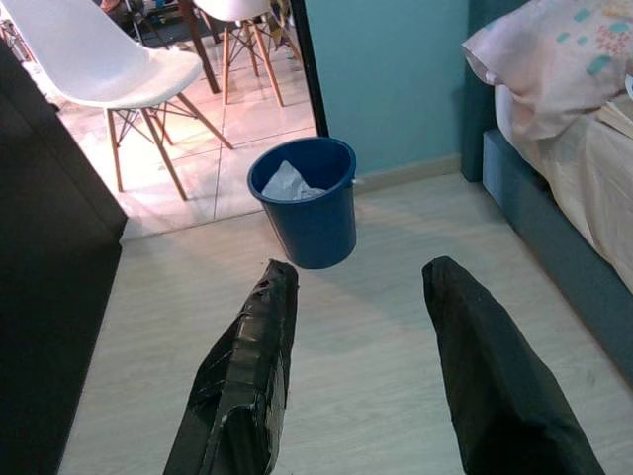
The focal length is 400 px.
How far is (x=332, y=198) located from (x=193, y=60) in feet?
2.67

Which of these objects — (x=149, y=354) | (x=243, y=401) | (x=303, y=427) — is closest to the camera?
(x=243, y=401)

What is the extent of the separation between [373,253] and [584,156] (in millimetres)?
549

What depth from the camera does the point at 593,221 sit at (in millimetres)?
746

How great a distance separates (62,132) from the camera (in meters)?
1.12

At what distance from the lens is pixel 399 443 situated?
79.1 centimetres

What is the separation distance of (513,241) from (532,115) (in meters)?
0.41

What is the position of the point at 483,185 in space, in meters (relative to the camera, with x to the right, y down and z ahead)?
(0.508, -0.165, 1.260)

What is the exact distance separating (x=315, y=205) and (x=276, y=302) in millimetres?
878

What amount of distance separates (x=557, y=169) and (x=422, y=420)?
1.885ft

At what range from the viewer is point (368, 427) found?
81.9cm

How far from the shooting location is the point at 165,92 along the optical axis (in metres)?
1.26

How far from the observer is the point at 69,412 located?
35.98 inches

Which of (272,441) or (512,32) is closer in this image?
(272,441)

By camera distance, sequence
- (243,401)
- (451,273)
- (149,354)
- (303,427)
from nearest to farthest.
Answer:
(243,401)
(451,273)
(303,427)
(149,354)

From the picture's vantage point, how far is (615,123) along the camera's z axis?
27.47 inches

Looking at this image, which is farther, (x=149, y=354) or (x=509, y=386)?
(x=149, y=354)

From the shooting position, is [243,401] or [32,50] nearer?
[243,401]

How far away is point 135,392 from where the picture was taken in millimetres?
948

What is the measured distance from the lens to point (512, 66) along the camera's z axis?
84.1 cm

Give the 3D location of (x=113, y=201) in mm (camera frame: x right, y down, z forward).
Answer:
(-676, -122, 1320)

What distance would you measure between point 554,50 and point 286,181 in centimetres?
67.0

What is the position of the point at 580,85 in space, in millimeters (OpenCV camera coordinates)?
(469, -276, 726)
